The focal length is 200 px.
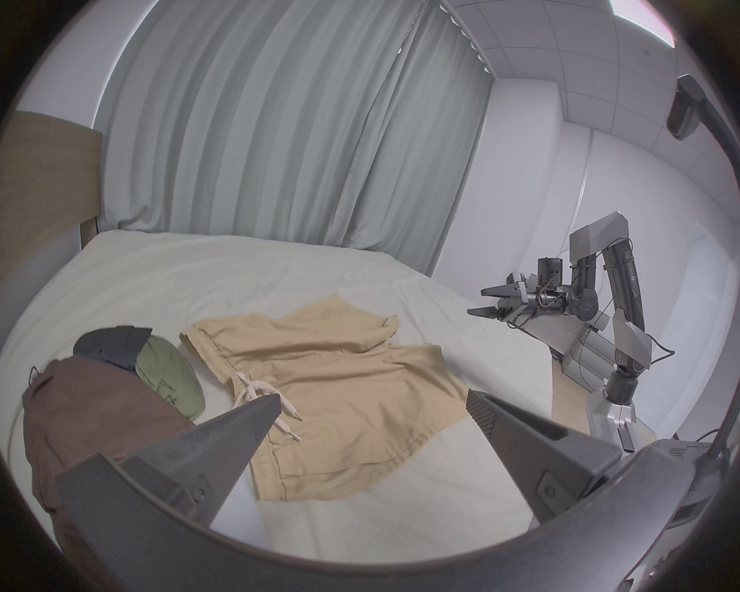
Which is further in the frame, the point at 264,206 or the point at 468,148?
the point at 468,148

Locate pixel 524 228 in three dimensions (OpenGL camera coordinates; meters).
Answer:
(1.568, 0.693, -1.654)

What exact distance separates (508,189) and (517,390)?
2.080m

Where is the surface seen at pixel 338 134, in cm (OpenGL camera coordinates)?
(-19.6, 100.4, -101.4)

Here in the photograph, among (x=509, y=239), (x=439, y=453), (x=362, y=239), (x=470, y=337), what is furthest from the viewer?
(x=509, y=239)

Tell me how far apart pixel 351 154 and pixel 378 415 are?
1.414 meters

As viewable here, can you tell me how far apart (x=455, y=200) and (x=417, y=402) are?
7.248 feet

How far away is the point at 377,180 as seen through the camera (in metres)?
1.331

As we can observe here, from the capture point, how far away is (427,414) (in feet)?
1.029

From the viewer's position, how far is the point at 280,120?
782 mm

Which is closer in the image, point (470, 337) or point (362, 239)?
point (470, 337)

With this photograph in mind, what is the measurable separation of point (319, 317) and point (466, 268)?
1.994m

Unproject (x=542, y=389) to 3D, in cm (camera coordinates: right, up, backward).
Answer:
(57.4, -30.7, -49.4)

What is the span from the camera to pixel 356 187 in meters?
1.245

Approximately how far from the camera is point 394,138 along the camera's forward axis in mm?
1210

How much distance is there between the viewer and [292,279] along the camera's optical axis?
67.7 centimetres

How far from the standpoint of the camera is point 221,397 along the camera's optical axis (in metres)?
0.234

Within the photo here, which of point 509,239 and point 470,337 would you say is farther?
point 509,239

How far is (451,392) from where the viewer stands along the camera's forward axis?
1.295 feet

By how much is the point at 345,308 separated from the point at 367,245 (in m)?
1.094

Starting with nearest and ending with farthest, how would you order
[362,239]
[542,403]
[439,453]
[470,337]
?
[439,453], [542,403], [470,337], [362,239]

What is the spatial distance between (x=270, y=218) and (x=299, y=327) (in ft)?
3.139

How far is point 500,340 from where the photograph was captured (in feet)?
2.447
